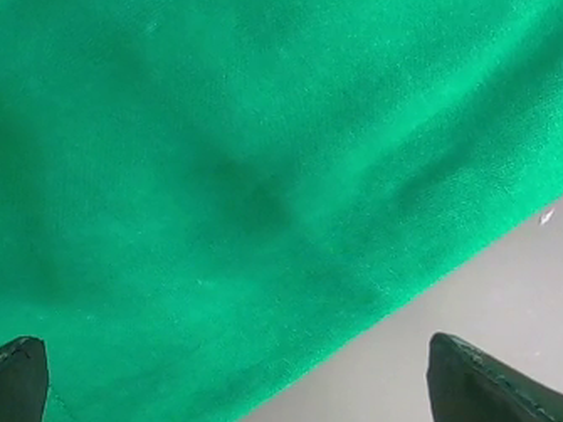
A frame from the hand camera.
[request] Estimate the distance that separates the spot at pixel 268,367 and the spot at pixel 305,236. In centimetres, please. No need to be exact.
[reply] 4 cm.
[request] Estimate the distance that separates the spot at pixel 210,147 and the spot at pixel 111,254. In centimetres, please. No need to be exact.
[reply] 4 cm.
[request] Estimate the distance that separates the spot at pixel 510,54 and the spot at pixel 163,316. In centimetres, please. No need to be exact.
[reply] 10 cm.
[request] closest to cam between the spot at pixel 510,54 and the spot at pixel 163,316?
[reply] The spot at pixel 510,54.
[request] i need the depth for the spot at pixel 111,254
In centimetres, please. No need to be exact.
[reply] 16 cm.
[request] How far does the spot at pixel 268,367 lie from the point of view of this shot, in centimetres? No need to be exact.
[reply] 18 cm.
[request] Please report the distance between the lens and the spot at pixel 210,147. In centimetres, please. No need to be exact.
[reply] 15 cm.
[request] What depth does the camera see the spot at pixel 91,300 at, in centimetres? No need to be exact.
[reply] 17 cm.
